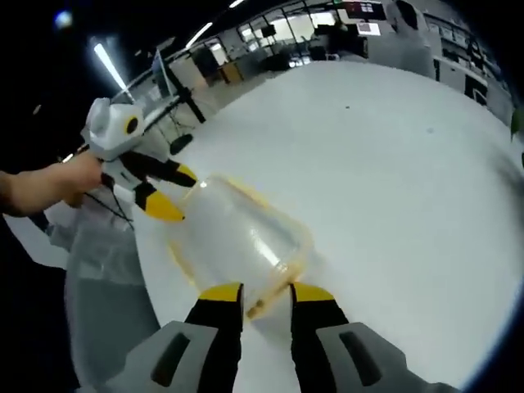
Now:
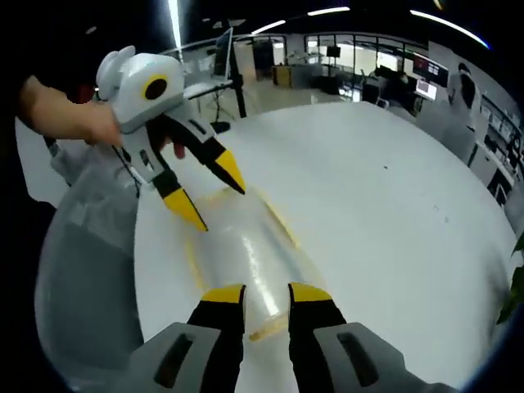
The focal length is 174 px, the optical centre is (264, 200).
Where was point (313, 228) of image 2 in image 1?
[294, 189]
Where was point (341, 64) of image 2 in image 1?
[280, 39]
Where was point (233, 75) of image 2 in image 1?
[180, 91]
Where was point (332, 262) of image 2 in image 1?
[326, 212]
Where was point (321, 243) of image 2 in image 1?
[307, 199]
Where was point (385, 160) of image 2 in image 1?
[346, 102]
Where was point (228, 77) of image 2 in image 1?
[173, 94]
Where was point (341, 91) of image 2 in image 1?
[291, 64]
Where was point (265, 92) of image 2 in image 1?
[220, 94]
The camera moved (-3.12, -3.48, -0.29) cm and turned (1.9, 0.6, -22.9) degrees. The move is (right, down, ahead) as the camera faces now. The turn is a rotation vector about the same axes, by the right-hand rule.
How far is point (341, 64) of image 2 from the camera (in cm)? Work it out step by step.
Match in image 1: (280, 39)
Lens distortion: too large to triangulate
Depth by eye ≈ 338.3 cm
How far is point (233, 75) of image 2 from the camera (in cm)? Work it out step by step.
Match in image 1: (180, 91)
Lens distortion: too large to triangulate
Depth by eye ≈ 64.3 cm
